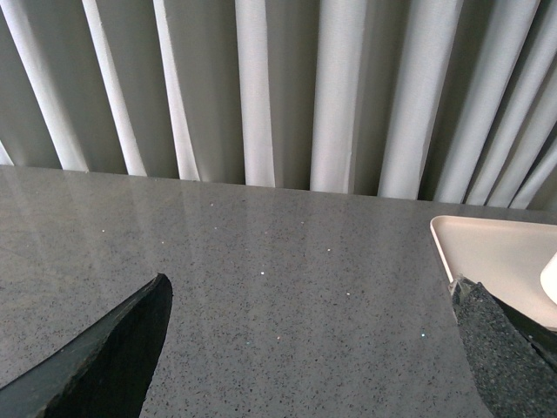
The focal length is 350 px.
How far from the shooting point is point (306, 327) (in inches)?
15.46

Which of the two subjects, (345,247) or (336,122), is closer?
(345,247)

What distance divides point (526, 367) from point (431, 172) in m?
0.635

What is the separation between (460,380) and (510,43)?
443 millimetres

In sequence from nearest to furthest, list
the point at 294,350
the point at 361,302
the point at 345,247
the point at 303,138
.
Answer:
the point at 294,350 < the point at 361,302 < the point at 345,247 < the point at 303,138

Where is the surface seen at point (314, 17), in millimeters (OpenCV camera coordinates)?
(57, -307, 539)

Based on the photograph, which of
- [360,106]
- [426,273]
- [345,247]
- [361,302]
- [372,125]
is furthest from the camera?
[372,125]

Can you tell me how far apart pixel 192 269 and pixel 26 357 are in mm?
201

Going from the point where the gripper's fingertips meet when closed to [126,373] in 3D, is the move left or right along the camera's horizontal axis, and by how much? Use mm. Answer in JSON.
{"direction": "left", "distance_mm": 43}

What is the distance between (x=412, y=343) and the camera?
378mm

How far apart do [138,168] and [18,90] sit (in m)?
0.263

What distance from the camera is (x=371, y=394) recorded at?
0.328 meters

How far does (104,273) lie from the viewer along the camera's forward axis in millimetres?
467

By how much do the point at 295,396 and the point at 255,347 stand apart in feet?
0.218

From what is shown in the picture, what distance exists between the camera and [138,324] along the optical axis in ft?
0.262

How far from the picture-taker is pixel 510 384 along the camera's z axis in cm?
7.6

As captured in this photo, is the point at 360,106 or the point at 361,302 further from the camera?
the point at 360,106

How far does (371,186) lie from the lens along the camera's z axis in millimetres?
688

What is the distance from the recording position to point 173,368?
1.139 ft

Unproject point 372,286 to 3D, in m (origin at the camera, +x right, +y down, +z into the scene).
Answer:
(0.124, 0.093, 0.453)

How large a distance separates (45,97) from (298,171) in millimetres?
493

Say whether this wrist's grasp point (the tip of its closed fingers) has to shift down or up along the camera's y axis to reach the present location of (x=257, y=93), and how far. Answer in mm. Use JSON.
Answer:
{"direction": "up", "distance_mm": 221}

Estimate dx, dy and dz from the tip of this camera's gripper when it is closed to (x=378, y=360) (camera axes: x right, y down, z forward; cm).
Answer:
(9.6, 13.0, 25.9)

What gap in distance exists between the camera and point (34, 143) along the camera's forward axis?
0.732 meters

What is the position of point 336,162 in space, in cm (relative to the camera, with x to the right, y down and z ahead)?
(10.7, -9.5, 63.7)

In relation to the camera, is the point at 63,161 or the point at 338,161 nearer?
the point at 338,161

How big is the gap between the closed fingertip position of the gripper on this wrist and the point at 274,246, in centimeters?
42.0
